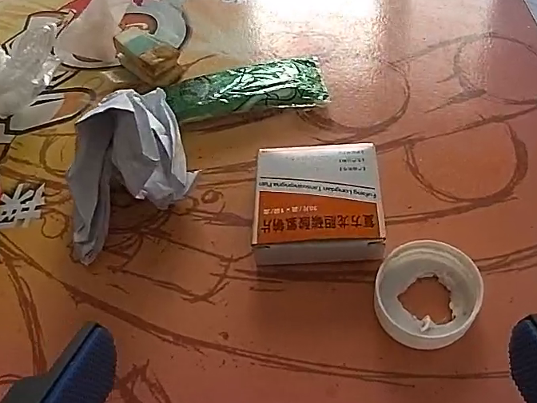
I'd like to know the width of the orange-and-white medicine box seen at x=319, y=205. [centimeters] 4.8 cm
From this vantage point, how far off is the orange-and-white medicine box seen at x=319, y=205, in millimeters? 186 mm
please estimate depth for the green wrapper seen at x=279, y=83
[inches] 9.6 in
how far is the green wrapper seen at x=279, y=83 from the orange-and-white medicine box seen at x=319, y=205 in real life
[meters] 0.086 m
